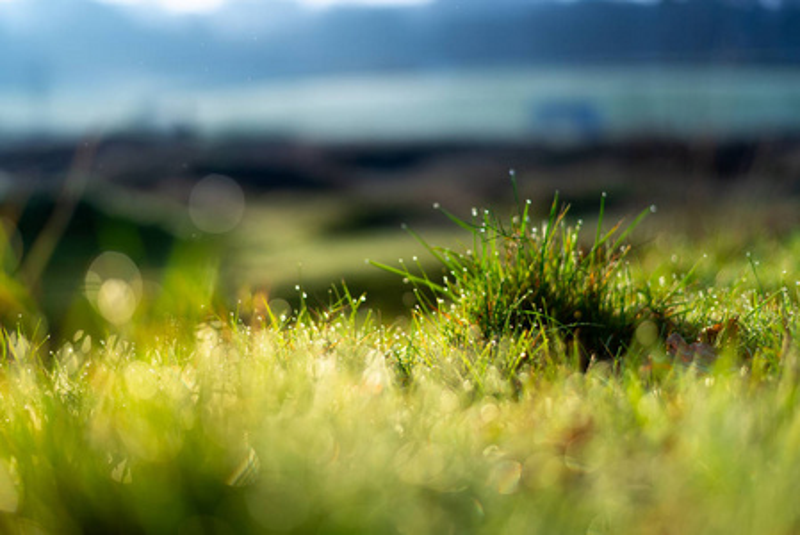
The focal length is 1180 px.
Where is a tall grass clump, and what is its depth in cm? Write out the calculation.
Pixel: (546, 284)
Edges: (382, 266), (677, 309)
Size in the image = √((677 − 382)² + (309 − 266)²) = 298 px
True size ≈ 19.0 cm
Depth = focal length × true size / size in the image = 1180 × 19.0 / 298 = 75.2 cm
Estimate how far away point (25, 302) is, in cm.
73.8
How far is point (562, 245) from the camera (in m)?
0.767
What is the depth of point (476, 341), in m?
0.731
